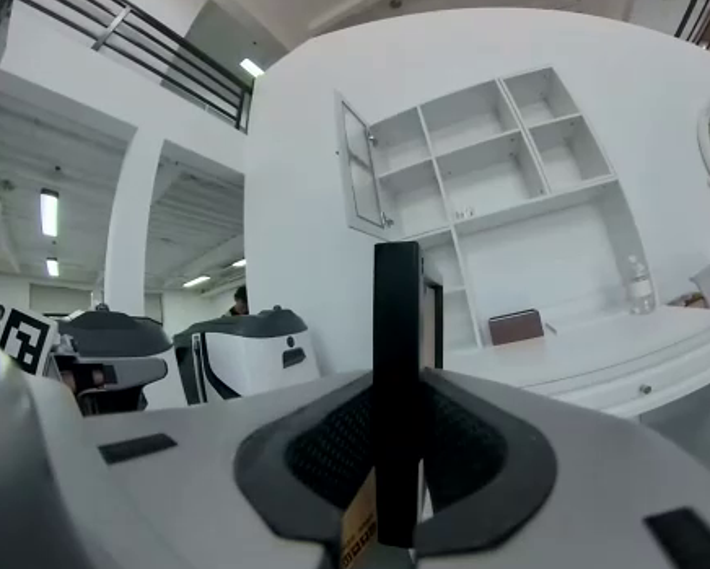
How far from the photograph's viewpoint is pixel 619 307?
0.68m

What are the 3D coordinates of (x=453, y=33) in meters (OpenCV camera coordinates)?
(0.575, -1.632, 1.026)

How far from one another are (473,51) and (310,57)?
5.105 feet

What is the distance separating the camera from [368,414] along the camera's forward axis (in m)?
0.10

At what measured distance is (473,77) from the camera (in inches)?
38.24

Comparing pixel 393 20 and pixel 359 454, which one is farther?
pixel 393 20

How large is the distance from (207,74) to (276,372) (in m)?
2.83

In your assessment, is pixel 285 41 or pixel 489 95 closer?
pixel 489 95

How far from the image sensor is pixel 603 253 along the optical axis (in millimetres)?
753

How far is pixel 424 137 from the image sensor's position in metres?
1.14

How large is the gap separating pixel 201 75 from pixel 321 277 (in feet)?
8.29

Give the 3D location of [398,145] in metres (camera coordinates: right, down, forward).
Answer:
(0.220, -0.764, 1.209)

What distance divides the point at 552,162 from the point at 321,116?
156.8 centimetres

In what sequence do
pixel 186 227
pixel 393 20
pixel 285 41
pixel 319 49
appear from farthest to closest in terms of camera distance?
pixel 186 227
pixel 285 41
pixel 319 49
pixel 393 20

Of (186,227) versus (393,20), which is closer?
(393,20)

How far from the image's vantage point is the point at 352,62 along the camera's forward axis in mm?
1450

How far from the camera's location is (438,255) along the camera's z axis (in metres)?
1.17

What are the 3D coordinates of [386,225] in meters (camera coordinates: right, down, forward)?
(0.134, -0.254, 1.037)

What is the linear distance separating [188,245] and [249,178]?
104.18 inches

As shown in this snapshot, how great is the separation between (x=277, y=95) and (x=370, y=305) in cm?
214.4

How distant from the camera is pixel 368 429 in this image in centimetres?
10.0

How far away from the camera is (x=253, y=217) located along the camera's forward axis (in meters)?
1.97

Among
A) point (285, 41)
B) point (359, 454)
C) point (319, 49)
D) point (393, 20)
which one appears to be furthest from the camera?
point (285, 41)
